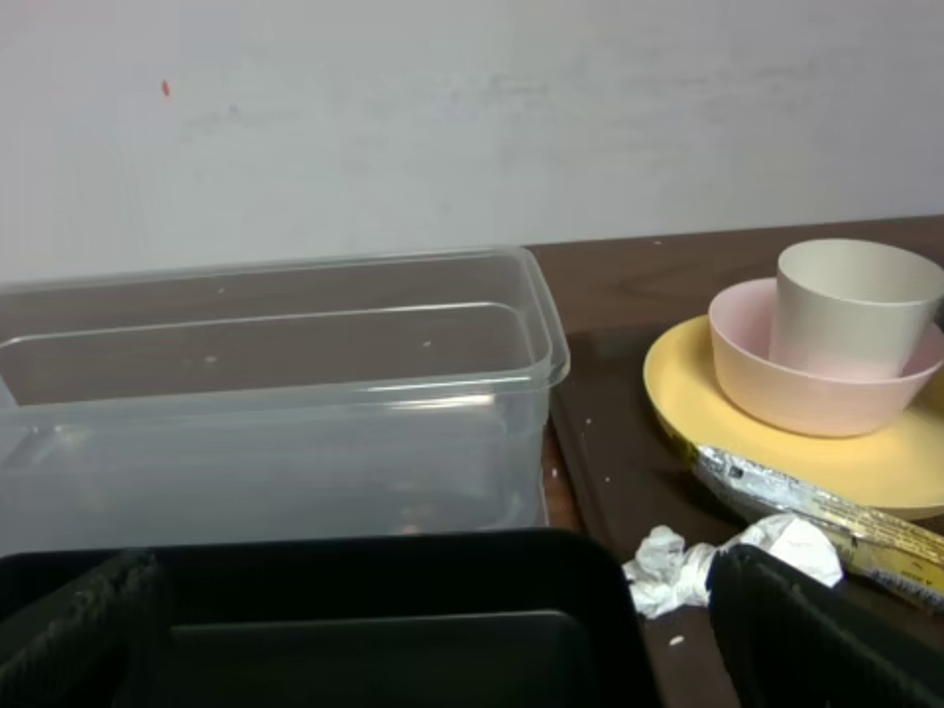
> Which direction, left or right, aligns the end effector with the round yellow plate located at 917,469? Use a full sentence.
Relative to the end effector, the round yellow plate located at 917,469 falls on the right.
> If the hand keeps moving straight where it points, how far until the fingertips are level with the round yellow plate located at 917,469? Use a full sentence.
The along-axis distance from the fingertips to the round yellow plate located at 917,469 works out to 19.2 cm.
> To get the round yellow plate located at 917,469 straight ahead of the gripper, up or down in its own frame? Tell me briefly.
The gripper should go down.
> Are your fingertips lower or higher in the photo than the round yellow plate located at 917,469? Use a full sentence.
The fingertips are lower in the photo.
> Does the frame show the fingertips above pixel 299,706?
Yes.
